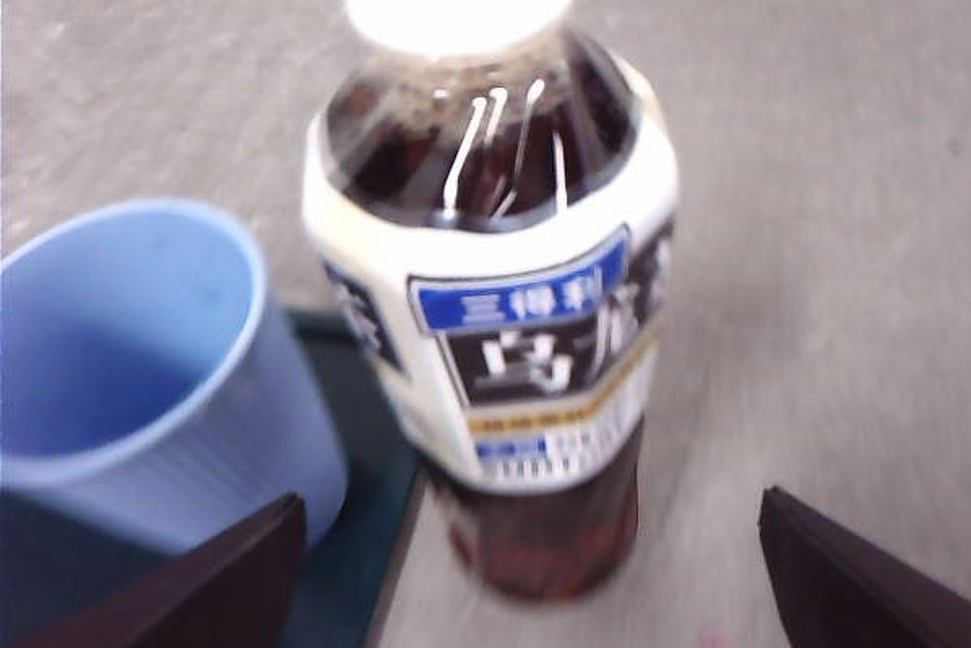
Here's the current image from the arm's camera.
Suppose scene points in front of the lens get negative z values. Which object's z is the maximum of the two, the cup or the bottle at pixel <492, 177>?
the bottle
In image pixels, stepping by dx = x of the bottle at pixel <492, 177> minus x of the cup moves you which way, left or right?
right
If you set aside whichever of the bottle at pixel <492, 177> and the cup is farther from the camera, is the cup what remains?
no
Which side of the bottle at pixel <492, 177> is the cup not on, left or right?
right
